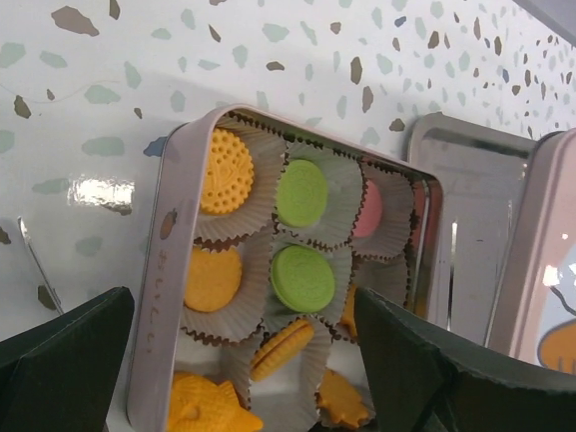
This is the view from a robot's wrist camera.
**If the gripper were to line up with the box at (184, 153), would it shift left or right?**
Left

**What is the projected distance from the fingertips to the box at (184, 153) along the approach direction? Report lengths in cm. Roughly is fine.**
7 cm

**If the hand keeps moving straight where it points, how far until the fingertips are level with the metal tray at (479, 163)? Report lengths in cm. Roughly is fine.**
23 cm

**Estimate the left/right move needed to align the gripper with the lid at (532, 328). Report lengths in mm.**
Right 117 mm

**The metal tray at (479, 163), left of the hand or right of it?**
Right

